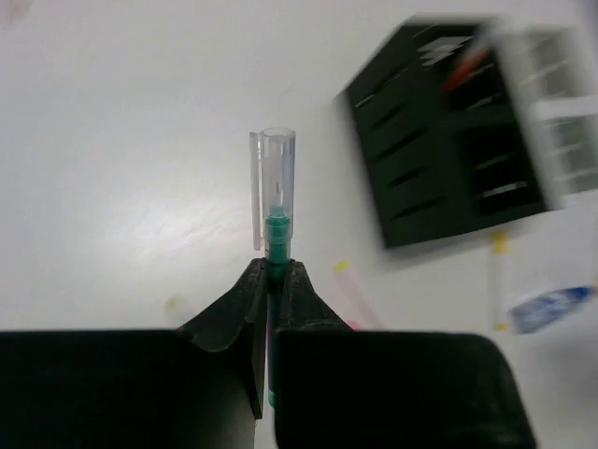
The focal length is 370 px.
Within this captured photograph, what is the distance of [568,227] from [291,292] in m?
0.59

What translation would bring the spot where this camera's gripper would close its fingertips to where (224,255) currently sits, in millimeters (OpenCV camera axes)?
(-61, 11, 214)

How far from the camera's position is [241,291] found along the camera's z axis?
4.19 inches

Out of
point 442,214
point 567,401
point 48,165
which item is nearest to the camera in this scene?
point 442,214

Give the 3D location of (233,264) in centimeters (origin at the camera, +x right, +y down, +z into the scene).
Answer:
(-5.8, 3.6, 36.5)

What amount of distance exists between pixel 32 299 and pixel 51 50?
235 mm

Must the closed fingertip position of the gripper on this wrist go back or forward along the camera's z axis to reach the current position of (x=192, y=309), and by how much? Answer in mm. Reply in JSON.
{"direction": "forward", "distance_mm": 195}

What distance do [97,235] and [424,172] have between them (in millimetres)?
296

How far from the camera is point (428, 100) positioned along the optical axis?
31.2 centimetres

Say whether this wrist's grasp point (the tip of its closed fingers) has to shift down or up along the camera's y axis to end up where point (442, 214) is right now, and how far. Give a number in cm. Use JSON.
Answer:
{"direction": "up", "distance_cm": 2.8}

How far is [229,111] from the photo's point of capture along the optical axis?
0.39 metres

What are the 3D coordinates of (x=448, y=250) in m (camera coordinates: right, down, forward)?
(0.195, 0.027, 0.453)

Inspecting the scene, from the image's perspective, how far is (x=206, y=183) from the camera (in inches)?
14.64

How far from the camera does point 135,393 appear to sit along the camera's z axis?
0.108 ft

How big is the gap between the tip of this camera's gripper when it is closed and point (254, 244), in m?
0.23

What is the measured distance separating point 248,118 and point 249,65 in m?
0.07

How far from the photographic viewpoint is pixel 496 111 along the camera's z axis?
1.110 ft

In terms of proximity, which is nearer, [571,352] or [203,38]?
[203,38]

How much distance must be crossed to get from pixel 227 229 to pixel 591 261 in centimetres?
53.3

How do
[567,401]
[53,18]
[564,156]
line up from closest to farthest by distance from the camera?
1. [53,18]
2. [564,156]
3. [567,401]

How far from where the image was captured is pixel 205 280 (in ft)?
1.16

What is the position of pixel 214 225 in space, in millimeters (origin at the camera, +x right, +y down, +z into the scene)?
(-77, -2, 366)

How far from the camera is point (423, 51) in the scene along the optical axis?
328 mm

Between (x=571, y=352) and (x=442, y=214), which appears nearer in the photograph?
(x=442, y=214)

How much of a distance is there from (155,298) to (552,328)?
19.73 inches

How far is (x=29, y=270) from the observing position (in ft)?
1.01

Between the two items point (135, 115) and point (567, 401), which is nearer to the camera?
point (135, 115)
